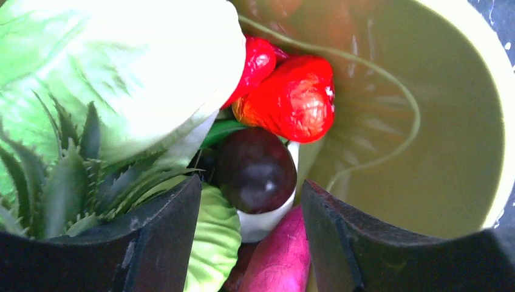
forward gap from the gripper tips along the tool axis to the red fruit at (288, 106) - 4.6 centimetres
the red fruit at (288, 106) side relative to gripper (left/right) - Right
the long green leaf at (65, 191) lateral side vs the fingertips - Left
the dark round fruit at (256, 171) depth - 17.6 centimetres
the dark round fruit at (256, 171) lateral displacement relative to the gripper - Right by 0.4 centimetres
